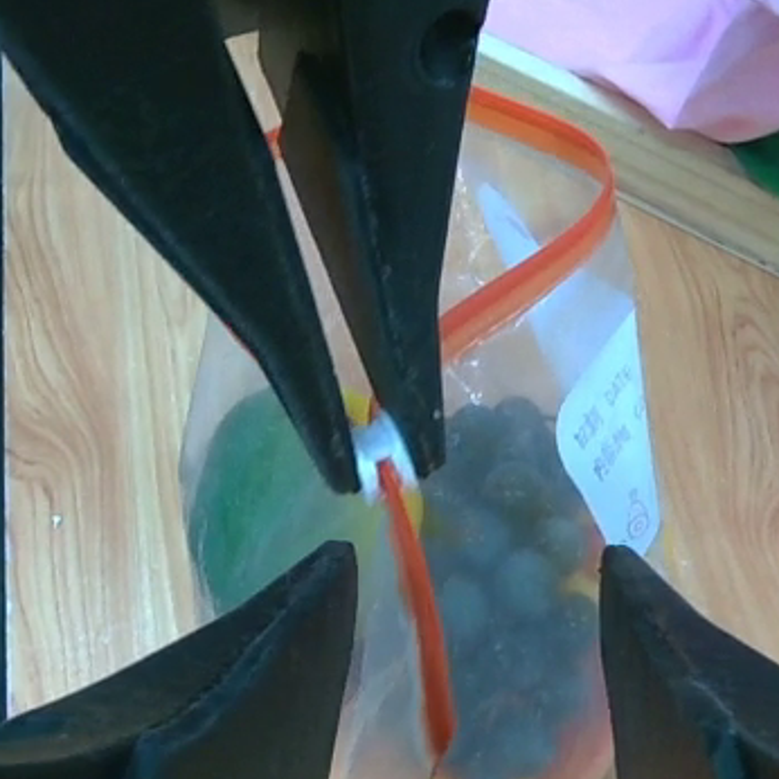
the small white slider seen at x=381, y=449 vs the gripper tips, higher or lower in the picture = Higher.
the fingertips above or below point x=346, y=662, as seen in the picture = Above.
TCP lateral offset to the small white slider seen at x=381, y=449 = 1.6 centimetres to the left.
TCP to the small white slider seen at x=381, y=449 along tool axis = 1.5 centimetres.
